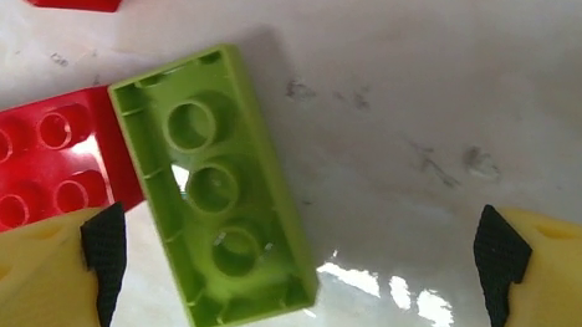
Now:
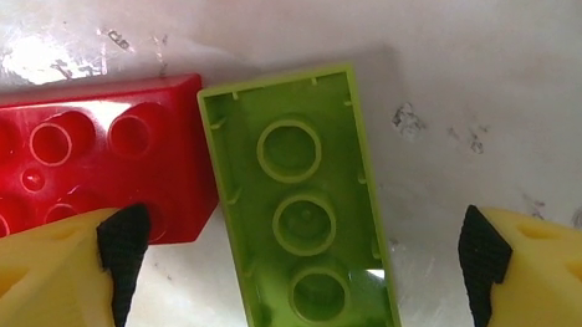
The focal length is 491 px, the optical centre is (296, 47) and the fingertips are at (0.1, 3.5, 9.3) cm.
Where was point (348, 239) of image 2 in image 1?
[254, 199]
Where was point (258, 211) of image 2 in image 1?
[174, 184]
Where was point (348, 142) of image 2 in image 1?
[235, 111]
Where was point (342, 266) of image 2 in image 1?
[254, 226]
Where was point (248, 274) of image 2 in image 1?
[170, 239]
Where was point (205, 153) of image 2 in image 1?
[120, 137]
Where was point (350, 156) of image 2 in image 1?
[239, 123]
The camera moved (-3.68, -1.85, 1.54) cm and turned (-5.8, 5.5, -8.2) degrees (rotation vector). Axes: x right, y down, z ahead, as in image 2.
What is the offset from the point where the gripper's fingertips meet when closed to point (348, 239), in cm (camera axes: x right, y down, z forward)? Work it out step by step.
In image 1: (254, 199)
Lens distortion: small
With the camera's turn undone = (254, 199) rotated by (5.8, -5.5, 8.2) degrees = (190, 137)
Disparity in x = 190 - 348 = -158 px
Pixels from centre = 190 - 296 = -106 px
Depth = (focal length * move right - pixels from centre * move ahead) / disparity = (491 * (-3.68) - (-106) * 1.54) / (-158) = (-1806.88 - (-163.24)) / (-158) = -1643.64 / (-158) = 10.4 cm
Right of the camera = (x - centre x) * depth / focal length = (348 - 296) * 10.4 / 491 = 1.1 cm
Down from the camera = (y - centre y) * depth / focal length = (239 - 47) * 10.4 / 491 = 4.1 cm
From the fingertips = (right, down, depth) - fingertips = (1.1, 4.1, 10.4) - (0.1, 3.5, 9.3) = (1.0, 0.6, 1.1) cm
If I closed now, would that point be between the fingertips? maybe
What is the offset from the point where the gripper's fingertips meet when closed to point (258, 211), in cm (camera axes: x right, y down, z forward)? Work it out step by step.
In image 1: (174, 184)
Lens distortion: small
With the camera's turn undone = (174, 184) rotated by (5.8, -5.5, 8.2) degrees = (111, 113)
Disparity in x = 111 - 258 = -147 px
Pixels from centre = 111 - 296 = -185 px
Depth = (focal length * move right - pixels from centre * move ahead) / disparity = (491 * (-3.68) - (-185) * 1.54) / (-147) = (-1806.88 - (-284.9)) / (-147) = -1521.98 / (-147) = 10.4 cm
Right of the camera = (x - centre x) * depth / focal length = (258 - 296) * 10.4 / 491 = -0.8 cm
Down from the camera = (y - centre y) * depth / focal length = (211 - 47) * 10.4 / 491 = 3.5 cm
From the fingertips = (right, down, depth) - fingertips = (-0.8, 3.5, 10.4) - (0.1, 3.5, 9.3) = (-0.9, 0.0, 1.1) cm
If I closed now, would that point be between the fingertips? maybe
